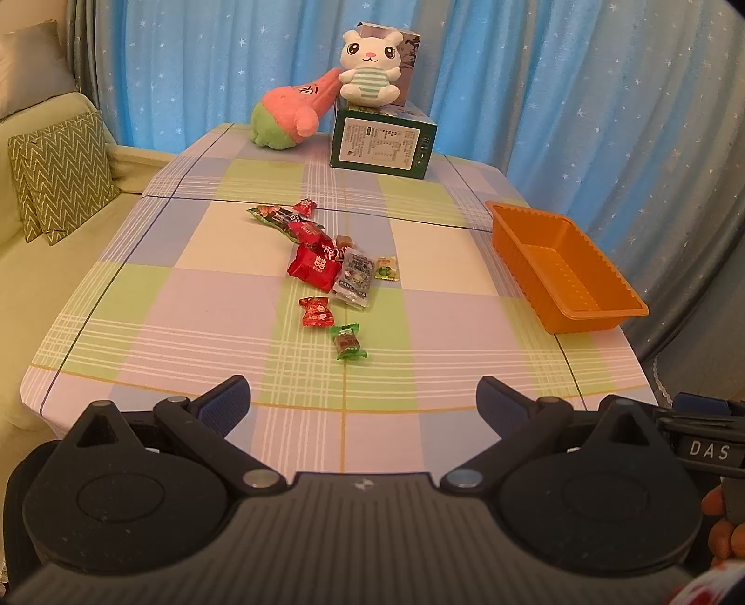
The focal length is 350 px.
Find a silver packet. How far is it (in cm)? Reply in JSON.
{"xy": [355, 278], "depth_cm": 41.1}
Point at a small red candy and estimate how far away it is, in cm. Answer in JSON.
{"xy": [317, 312], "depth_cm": 36.8}
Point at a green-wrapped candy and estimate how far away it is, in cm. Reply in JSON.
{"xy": [348, 342], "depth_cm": 34.9}
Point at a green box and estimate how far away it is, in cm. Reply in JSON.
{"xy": [383, 145], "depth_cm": 66.3}
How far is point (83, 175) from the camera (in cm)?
87.3
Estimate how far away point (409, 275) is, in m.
0.471
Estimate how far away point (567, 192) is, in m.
0.926
